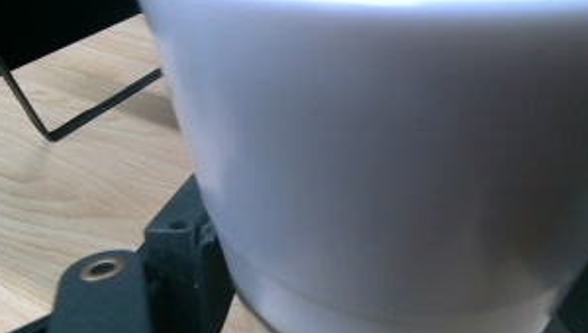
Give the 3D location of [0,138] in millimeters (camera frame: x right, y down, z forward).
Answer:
(-255, -26, 401)

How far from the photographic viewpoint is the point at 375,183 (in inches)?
1.76

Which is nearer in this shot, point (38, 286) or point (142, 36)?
point (38, 286)

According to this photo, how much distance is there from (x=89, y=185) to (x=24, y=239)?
0.189 ft

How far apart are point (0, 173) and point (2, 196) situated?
31mm

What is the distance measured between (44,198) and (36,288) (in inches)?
3.30

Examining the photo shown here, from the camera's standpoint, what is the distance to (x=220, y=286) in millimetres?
83

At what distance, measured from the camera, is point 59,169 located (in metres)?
0.364

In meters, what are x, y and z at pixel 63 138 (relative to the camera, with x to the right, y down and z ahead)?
(-0.200, -0.026, 0.396)

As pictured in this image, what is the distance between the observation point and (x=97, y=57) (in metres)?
0.514

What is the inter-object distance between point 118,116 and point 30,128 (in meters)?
0.075

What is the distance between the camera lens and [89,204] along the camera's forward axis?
331 mm

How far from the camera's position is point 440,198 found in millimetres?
45

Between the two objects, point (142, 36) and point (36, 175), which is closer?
point (36, 175)

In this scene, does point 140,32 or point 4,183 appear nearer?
point 4,183

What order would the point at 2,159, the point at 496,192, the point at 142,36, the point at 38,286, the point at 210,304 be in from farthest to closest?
the point at 142,36
the point at 2,159
the point at 38,286
the point at 210,304
the point at 496,192

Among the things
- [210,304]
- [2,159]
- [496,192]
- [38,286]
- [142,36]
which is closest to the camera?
[496,192]

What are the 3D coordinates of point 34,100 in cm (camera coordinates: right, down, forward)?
(-25.4, -6.6, 44.6)

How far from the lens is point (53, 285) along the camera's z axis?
0.918 feet

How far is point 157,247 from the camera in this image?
7.6 cm

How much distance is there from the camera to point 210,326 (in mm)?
79

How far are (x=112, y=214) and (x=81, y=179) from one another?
0.053 meters
